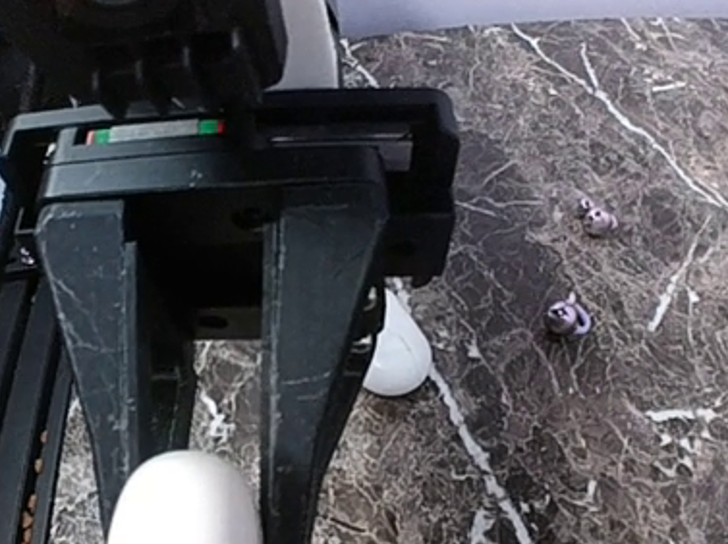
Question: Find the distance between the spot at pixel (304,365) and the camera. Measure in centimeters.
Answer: 11.2 cm

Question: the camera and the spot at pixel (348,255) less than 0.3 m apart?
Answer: yes

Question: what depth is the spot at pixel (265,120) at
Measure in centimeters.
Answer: 13.3 cm

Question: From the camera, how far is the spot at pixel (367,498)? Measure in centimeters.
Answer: 28.5 cm

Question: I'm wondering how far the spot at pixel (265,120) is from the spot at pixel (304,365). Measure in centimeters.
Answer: 5.2 cm

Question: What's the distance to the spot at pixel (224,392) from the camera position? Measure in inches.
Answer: 12.9 in

